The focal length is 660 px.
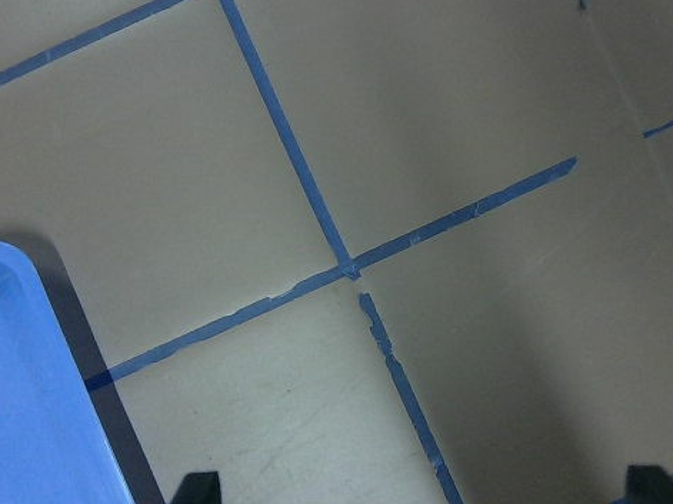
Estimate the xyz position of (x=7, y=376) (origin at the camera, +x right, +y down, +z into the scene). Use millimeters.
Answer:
(-243, 92, 503)

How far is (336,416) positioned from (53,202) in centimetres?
26.4

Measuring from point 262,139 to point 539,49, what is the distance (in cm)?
21.5

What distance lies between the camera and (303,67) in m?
0.49

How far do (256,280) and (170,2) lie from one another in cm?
21.8

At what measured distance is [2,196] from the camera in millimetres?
506

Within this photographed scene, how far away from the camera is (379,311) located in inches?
19.13

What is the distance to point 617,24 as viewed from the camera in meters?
0.48

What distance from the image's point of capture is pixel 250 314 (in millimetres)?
492

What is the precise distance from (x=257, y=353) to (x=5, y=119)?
10.18 inches

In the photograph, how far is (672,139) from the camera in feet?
1.55

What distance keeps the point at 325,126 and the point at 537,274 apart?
191 mm

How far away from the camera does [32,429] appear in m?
0.50

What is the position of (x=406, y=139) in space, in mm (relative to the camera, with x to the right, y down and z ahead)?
(52, -83, 486)

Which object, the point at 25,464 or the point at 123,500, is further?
the point at 25,464

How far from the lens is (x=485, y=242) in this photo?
1.579 ft

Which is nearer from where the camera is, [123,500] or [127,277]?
[123,500]

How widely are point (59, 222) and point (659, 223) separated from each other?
17.41 inches

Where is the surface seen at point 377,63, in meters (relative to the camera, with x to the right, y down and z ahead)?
(0.031, -0.140, 0.488)

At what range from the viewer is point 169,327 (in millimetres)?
496
